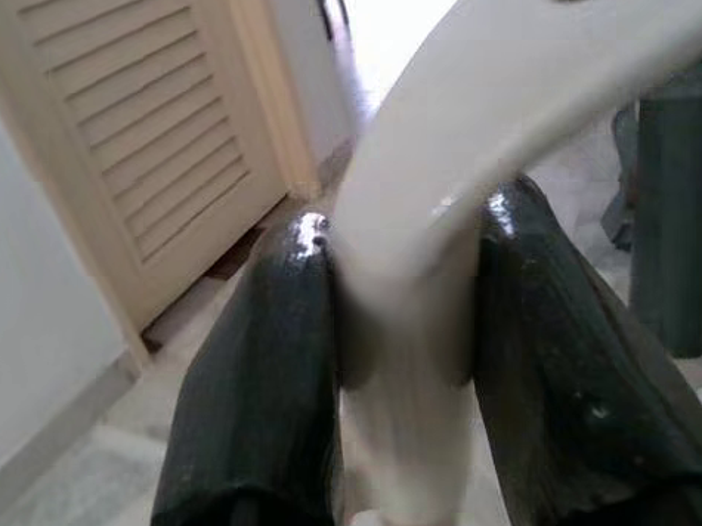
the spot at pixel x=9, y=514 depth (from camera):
106.3 centimetres
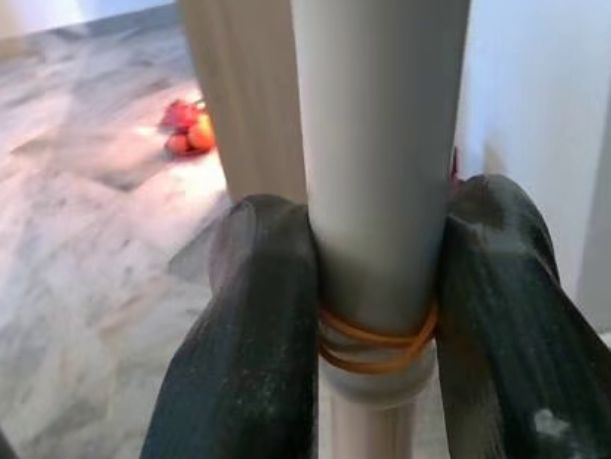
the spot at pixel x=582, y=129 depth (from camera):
72.9 centimetres
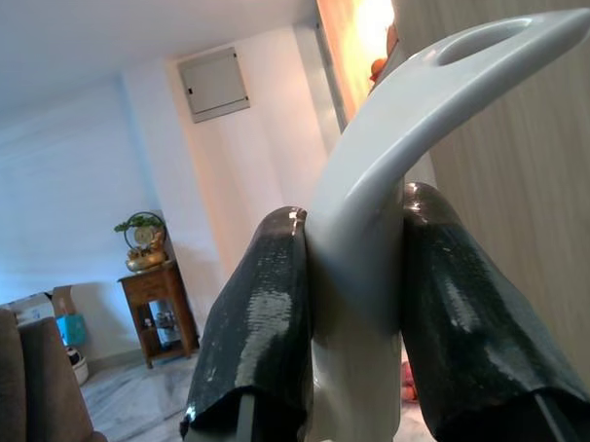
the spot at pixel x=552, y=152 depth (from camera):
89.4 centimetres
